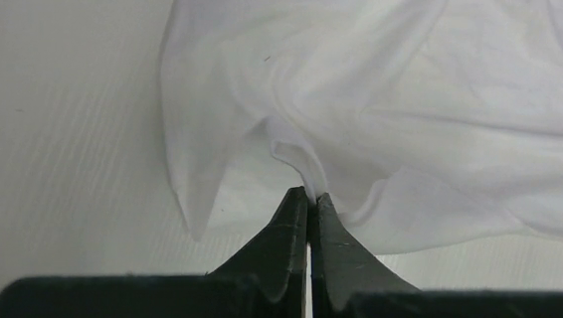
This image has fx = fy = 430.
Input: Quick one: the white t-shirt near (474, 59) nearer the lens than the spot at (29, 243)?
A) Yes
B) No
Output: B) No
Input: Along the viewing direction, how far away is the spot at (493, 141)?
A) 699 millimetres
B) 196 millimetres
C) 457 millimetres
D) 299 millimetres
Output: D) 299 millimetres
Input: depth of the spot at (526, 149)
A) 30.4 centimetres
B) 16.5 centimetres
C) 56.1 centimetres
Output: A) 30.4 centimetres
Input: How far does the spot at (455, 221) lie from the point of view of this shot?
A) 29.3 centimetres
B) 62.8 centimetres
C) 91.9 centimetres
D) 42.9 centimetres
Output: A) 29.3 centimetres
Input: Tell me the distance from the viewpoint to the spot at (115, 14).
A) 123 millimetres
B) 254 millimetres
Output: B) 254 millimetres
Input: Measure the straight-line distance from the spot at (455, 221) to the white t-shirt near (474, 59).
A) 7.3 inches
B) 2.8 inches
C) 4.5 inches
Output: C) 4.5 inches
